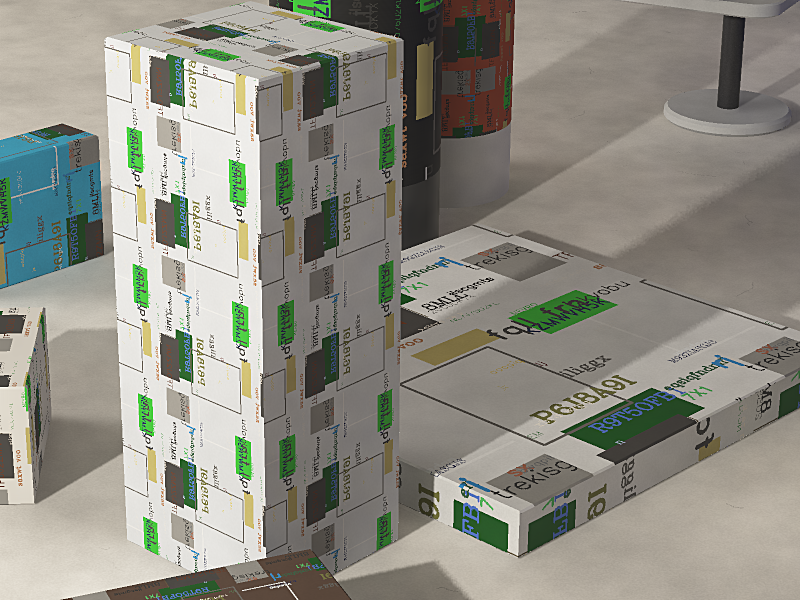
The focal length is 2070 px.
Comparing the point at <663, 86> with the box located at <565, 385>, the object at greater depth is the point at <663, 86>.
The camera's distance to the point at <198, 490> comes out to 74.8 centimetres.
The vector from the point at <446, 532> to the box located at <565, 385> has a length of 10.7 centimetres.
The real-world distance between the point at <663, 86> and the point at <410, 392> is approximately 54.5 centimetres.
